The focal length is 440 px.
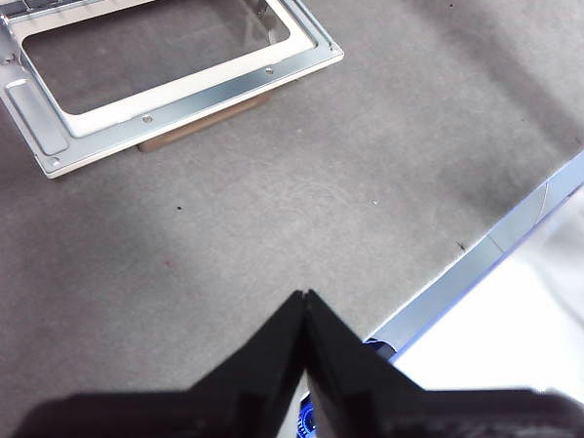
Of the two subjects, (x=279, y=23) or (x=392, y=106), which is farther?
(x=392, y=106)

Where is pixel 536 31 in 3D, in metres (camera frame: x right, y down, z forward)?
(0.336, -0.257, 0.600)

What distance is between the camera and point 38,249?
1.130 ft

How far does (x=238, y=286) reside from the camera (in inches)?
14.55

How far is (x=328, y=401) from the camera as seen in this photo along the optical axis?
8.7cm

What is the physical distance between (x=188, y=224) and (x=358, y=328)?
170 mm

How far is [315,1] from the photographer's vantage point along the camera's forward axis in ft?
1.702

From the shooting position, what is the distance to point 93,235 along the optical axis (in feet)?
1.174

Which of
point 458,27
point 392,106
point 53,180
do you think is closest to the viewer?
point 53,180

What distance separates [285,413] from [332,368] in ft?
0.054

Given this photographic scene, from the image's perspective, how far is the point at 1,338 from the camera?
1.036 ft

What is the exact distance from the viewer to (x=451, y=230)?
443 millimetres

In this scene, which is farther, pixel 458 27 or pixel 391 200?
pixel 458 27

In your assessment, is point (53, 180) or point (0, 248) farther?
point (53, 180)

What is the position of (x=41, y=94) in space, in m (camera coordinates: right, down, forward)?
(-0.191, -0.096, 0.344)

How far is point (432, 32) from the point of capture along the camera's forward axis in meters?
0.547

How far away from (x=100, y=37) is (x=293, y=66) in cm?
18.8

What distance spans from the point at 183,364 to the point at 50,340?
95 millimetres

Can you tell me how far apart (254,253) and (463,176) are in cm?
24.7

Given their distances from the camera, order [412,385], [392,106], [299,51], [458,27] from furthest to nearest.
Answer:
[458,27], [392,106], [299,51], [412,385]

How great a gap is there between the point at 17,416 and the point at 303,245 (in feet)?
0.793

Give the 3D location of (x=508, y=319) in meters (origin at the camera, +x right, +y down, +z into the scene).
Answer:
(0.208, 0.097, 0.423)

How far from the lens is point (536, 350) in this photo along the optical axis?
41.8 cm
